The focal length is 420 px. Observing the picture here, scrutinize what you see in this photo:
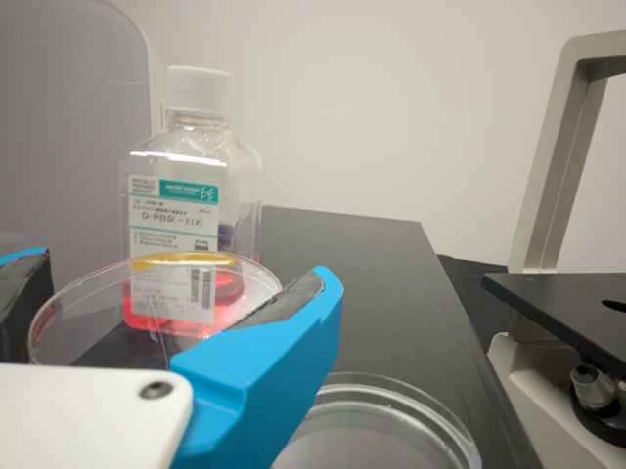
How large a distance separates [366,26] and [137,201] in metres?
0.853

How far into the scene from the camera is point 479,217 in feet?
3.372

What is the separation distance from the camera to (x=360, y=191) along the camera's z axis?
3.458 feet

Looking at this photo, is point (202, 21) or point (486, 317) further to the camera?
point (202, 21)

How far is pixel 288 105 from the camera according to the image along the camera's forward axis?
3.367 ft

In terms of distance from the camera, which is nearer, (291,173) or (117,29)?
(117,29)

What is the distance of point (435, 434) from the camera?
0.204 metres

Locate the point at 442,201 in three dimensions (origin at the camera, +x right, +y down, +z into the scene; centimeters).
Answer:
(31.1, -7.7, 103.1)

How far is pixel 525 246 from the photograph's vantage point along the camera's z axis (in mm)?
422

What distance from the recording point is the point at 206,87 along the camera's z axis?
247mm

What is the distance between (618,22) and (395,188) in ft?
1.811

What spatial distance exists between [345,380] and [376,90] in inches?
34.27

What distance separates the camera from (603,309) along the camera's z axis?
0.326 metres

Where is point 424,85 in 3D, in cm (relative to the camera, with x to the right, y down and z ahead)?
(24.9, -33.5, 96.7)

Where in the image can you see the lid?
(91,308)

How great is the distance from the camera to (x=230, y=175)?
25.1 centimetres

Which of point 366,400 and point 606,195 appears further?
point 606,195

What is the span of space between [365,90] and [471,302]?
0.528 m
